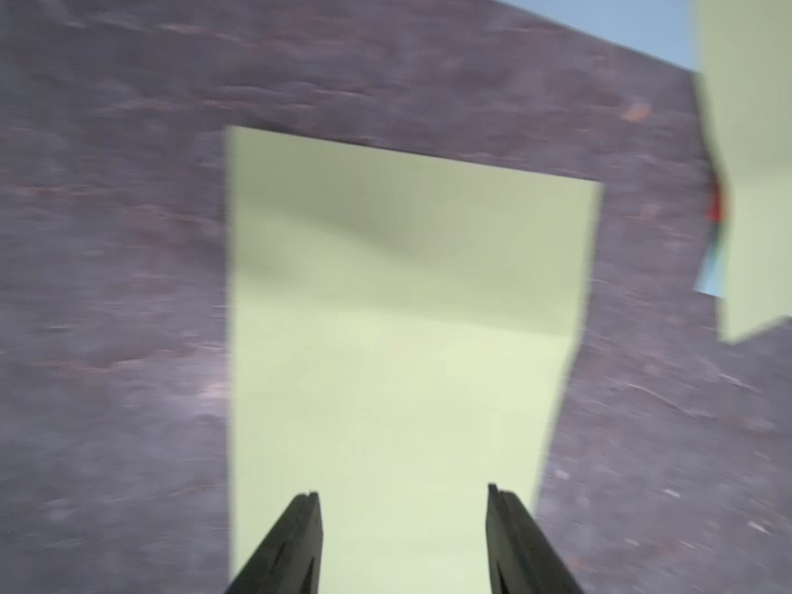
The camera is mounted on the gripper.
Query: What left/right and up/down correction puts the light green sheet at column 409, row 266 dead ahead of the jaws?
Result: Right by 5 mm, up by 32 mm
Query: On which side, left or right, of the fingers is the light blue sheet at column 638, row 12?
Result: Right
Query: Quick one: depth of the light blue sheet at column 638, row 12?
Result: 145 mm
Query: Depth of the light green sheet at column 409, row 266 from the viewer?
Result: 154 mm
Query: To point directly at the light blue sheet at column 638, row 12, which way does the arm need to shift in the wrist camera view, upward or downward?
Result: Up
